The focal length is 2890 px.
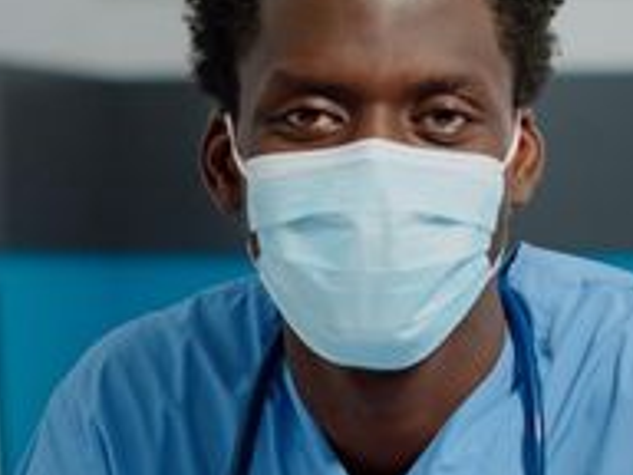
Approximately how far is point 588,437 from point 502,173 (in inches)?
6.1

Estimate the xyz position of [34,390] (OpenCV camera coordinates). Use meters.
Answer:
(-0.32, 0.17, 3.28)

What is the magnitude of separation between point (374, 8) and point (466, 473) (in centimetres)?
26

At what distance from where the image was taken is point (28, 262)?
3288 mm

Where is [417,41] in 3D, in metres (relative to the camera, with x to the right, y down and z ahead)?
(0.05, -0.10, 1.44)

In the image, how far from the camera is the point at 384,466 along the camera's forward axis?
158cm

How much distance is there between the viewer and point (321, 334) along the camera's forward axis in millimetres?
1498

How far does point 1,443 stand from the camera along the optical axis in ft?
10.5

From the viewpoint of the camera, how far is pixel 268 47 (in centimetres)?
148

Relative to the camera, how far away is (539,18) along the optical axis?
153 centimetres

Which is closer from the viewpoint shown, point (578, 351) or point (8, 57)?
point (578, 351)

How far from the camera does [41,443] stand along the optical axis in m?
1.61

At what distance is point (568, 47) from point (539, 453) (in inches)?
69.8

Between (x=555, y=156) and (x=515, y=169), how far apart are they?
171cm

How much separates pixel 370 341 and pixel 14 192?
71.9 inches

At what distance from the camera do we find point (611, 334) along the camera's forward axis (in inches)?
62.2

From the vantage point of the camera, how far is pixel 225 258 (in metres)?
3.35

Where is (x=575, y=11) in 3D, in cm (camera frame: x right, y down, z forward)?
(29, -25, 324)

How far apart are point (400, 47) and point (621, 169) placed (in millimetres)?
1804
